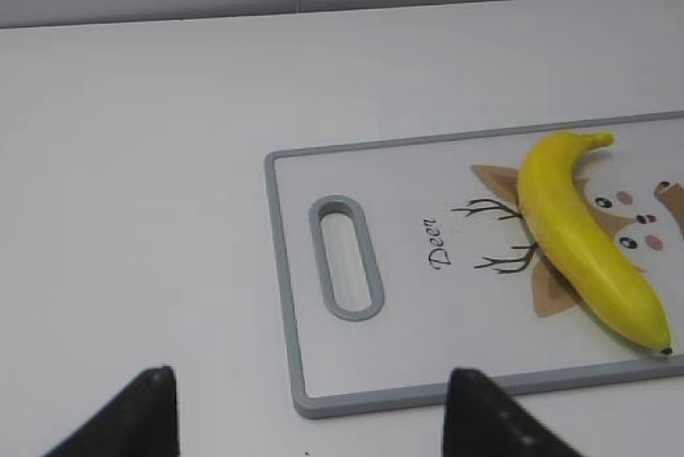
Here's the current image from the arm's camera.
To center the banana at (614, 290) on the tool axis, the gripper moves 18.2 centimeters right and 8.9 centimeters down.
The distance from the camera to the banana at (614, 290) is 37.9 centimeters.
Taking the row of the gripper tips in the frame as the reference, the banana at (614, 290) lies above it.
